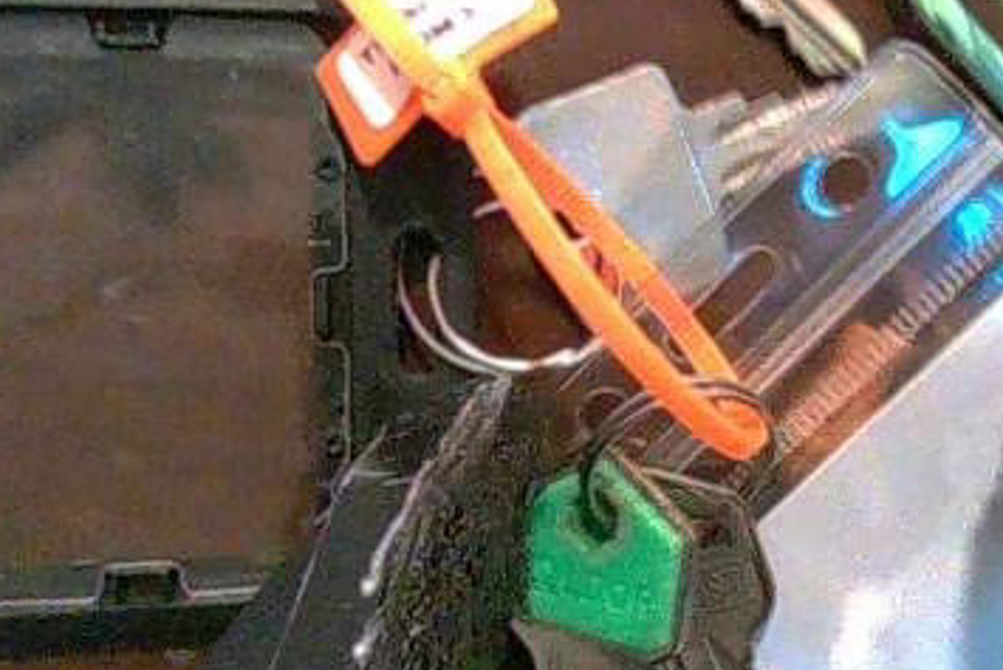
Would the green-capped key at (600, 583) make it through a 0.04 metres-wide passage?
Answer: yes
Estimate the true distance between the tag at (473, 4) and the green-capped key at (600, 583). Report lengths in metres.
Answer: 0.062
